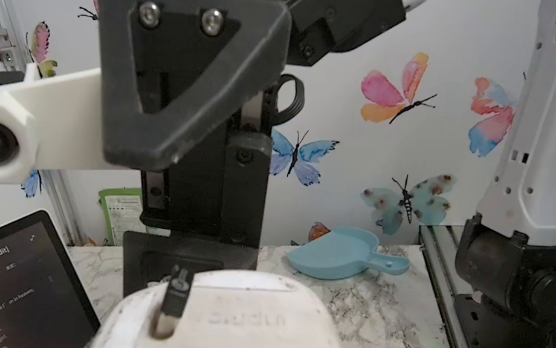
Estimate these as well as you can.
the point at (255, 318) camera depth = 9.6 centimetres
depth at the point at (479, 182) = 72.2 centimetres
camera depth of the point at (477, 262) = 41.4 centimetres
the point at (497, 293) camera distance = 39.2 centimetres
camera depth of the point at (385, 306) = 56.2 centimetres
